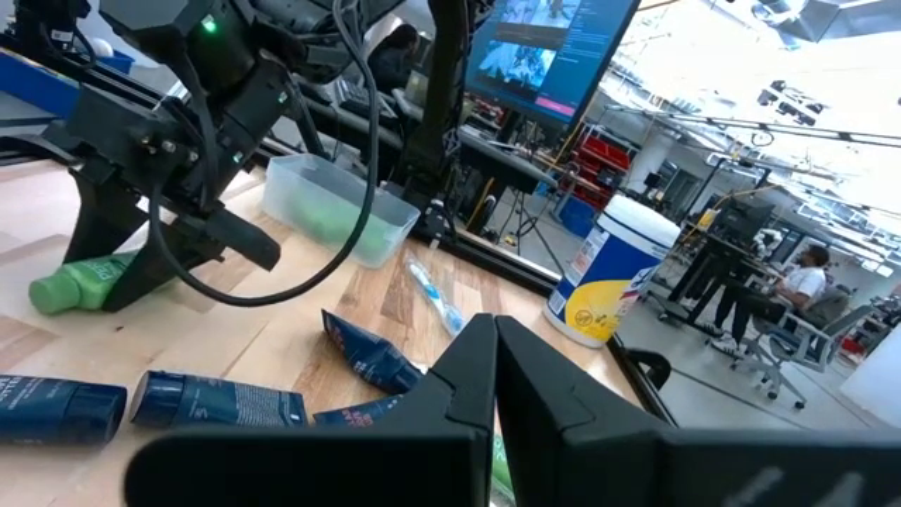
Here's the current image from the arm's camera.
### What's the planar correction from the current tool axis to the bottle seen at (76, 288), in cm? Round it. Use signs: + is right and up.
-26, -7

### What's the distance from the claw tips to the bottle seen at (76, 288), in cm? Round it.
32

